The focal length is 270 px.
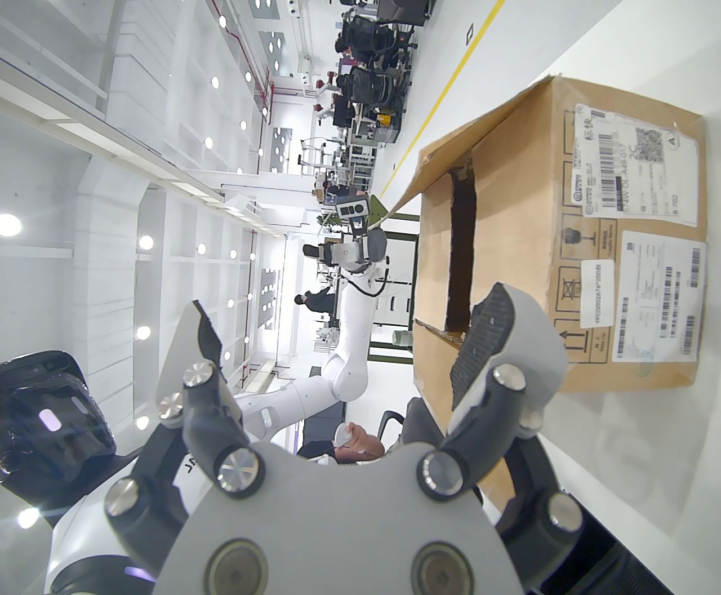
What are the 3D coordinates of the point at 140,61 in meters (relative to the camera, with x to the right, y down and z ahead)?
(-2.656, -2.868, 3.185)

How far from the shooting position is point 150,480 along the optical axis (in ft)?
0.199

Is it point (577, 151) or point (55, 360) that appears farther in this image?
point (55, 360)

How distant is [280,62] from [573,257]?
7618mm

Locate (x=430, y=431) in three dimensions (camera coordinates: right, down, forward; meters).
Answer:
(0.255, 0.460, 0.820)

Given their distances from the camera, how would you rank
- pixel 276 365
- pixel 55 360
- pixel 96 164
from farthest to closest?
pixel 276 365 → pixel 96 164 → pixel 55 360

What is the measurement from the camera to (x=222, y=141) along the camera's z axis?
16.861 ft

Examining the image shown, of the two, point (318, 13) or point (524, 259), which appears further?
point (318, 13)

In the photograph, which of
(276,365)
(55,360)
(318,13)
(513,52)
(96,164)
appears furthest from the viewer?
(276,365)

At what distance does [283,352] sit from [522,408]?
7034 mm

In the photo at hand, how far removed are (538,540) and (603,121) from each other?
25.7 cm

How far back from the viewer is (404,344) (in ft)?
4.751

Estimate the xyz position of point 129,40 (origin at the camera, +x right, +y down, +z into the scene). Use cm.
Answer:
(-267.6, -301.5, 298.5)

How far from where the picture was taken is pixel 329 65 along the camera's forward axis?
5.458m

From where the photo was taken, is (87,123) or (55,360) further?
(87,123)

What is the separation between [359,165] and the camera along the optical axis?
5.515m

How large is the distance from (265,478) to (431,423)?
2.998ft

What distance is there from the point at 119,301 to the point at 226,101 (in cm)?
409.6

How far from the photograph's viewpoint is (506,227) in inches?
9.38

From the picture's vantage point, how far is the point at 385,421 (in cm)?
126.2

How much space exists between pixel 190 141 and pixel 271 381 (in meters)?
5.272

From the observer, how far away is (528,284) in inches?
8.00

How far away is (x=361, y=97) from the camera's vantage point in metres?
3.814
